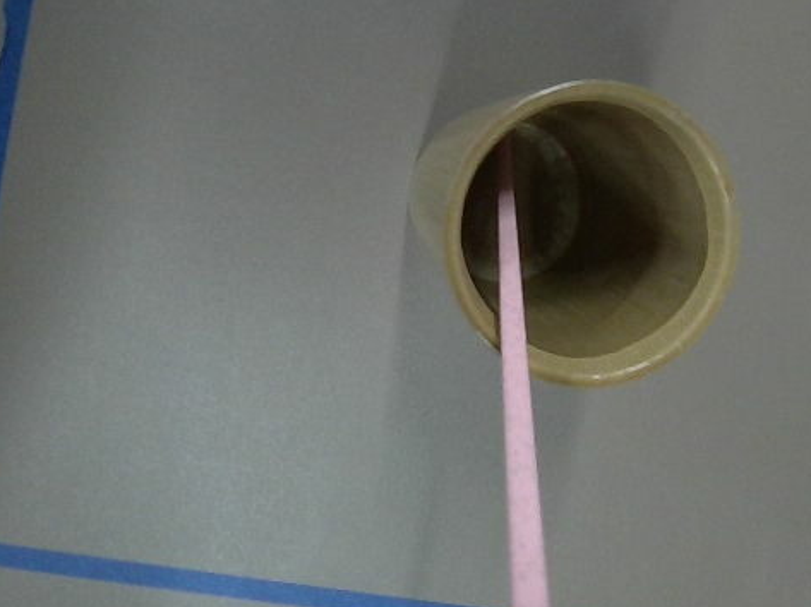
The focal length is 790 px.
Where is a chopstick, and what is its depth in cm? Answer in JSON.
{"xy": [513, 396], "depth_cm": 17.6}
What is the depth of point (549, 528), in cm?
36.0
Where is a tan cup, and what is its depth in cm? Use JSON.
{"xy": [588, 230], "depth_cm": 31.2}
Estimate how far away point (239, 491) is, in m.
0.336
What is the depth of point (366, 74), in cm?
32.1
